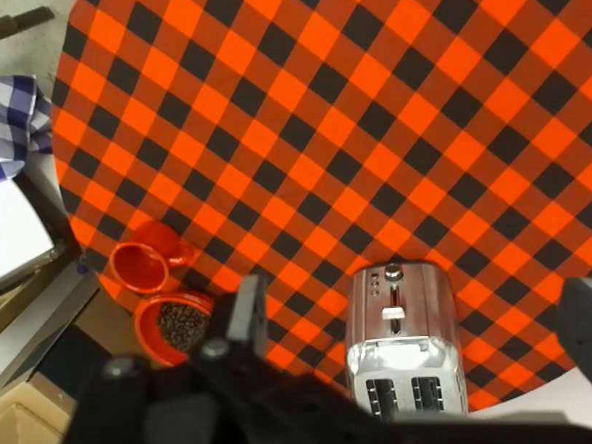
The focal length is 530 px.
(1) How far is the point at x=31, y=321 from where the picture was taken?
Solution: 149.8cm
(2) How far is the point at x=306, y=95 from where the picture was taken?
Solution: 70.6cm
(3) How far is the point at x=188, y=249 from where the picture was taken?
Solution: 84.9cm
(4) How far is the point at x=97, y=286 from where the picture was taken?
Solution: 138.3cm
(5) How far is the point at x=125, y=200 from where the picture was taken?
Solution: 84.3cm
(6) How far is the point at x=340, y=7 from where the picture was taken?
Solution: 64.6cm
